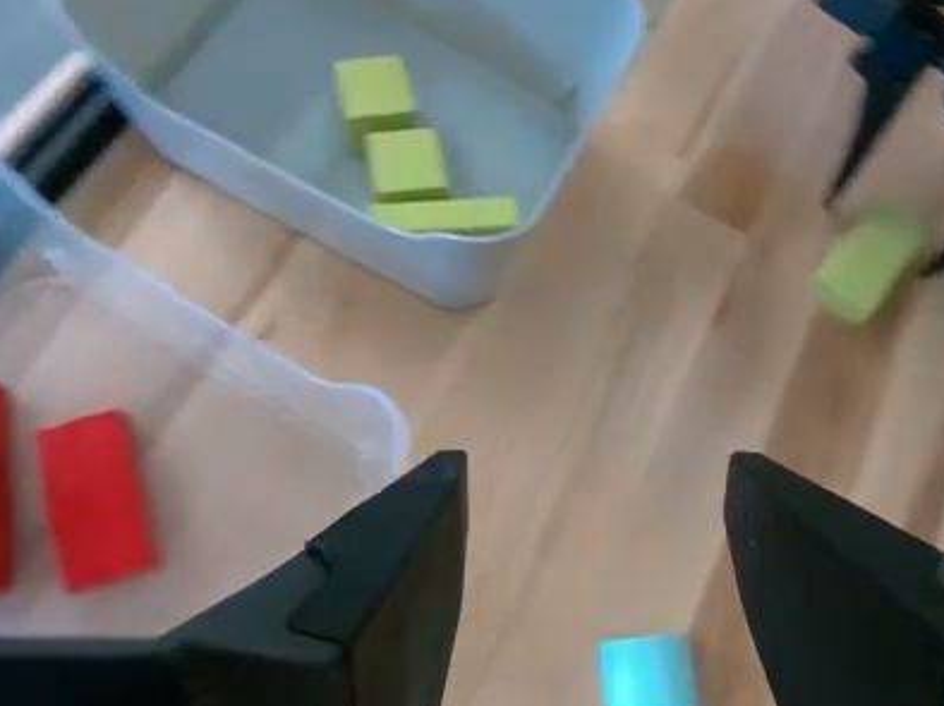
If the items were numbered upward starting from the bottom of the picture, which of the small teal block at 648,685 or the red block at 89,467 gets the larger number? the red block
After a horizontal flip of the picture, which one should I tell a viewer is the rightmost, the red block at 89,467 or the small teal block at 648,685? the red block
In image pixel coordinates, with x growing rightward, does the small teal block at 648,685 have a smaller x value than the red block at 89,467? no
